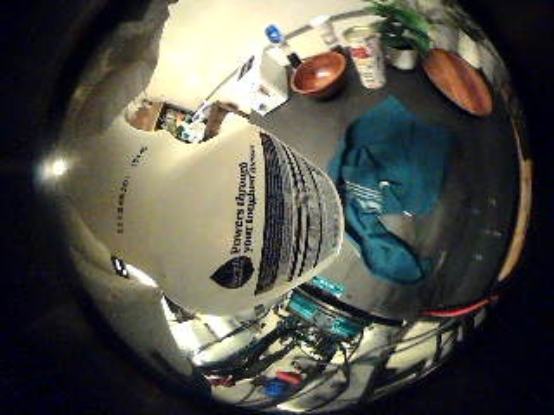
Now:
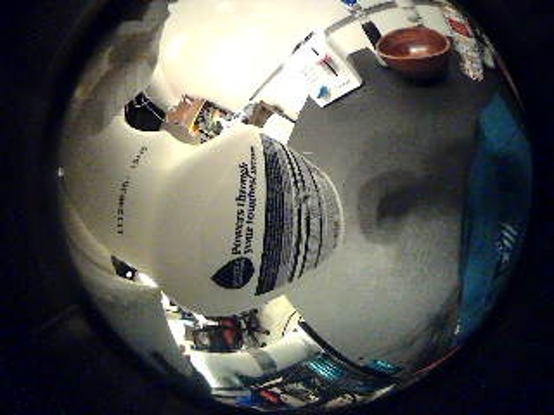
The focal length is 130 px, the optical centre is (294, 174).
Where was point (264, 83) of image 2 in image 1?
[219, 85]
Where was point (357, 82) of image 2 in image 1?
[283, 98]
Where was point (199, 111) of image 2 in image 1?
[159, 115]
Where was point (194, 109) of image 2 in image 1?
[154, 114]
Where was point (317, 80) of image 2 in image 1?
[256, 100]
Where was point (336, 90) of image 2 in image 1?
[270, 104]
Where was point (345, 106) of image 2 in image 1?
[276, 116]
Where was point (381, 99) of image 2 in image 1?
[297, 112]
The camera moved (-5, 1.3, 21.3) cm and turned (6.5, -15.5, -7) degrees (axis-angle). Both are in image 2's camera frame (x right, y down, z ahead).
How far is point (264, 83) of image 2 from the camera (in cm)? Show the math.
In image 1: (219, 85)
Lens distortion: too large to triangulate
Depth by eye: about 91.2 cm
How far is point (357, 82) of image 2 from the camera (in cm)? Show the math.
In image 1: (283, 98)
Lens distortion: too large to triangulate
Depth by eye: about 29.9 cm
